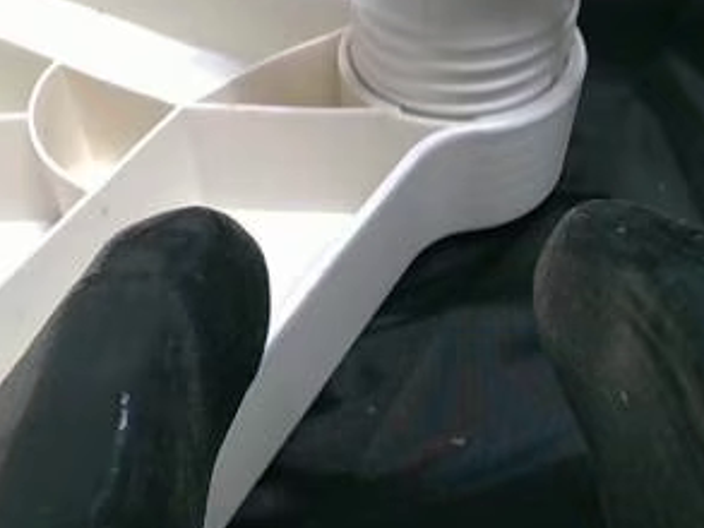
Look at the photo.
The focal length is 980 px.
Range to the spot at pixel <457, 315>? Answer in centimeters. I'd say 21.7 cm.
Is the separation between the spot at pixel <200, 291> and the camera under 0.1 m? Yes.
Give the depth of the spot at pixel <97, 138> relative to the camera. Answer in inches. Around 9.1 in.
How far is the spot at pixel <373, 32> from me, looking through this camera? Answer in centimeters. Approximately 20.2 cm.
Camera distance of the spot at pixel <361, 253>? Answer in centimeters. Around 19.1 cm.
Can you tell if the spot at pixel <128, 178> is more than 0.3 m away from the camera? No.
